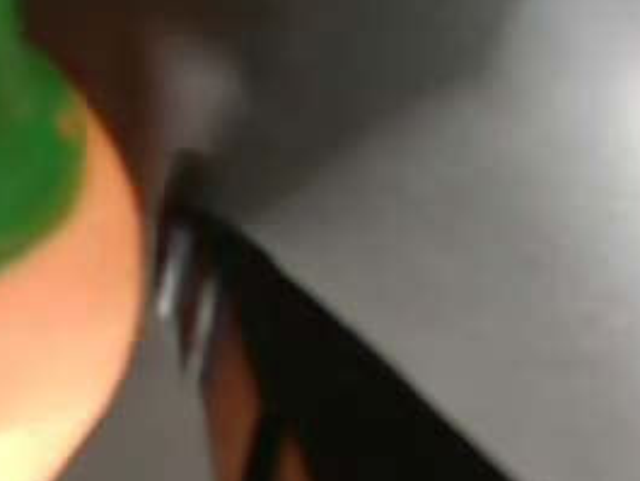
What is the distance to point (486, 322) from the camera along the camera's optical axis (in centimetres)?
14.1

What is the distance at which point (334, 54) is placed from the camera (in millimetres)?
114

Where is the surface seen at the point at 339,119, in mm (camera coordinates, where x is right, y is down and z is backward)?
(2, -14, -120)

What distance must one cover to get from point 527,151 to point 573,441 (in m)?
0.058

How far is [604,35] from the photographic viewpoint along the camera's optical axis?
0.110 m

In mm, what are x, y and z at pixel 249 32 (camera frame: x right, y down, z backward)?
(-7, -23, -112)

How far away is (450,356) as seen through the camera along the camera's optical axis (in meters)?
0.146

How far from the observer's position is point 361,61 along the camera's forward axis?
0.114 m

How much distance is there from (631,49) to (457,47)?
0.020m

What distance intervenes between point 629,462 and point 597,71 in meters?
0.076

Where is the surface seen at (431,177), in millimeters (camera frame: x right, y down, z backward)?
(13, -8, -125)

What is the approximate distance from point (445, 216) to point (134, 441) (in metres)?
0.067

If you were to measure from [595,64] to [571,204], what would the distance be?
2.1 centimetres

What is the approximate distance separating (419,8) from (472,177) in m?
0.024

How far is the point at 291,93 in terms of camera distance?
11.8 cm

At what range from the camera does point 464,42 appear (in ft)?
0.367

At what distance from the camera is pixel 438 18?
11.0cm

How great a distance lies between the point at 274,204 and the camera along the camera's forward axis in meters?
0.129
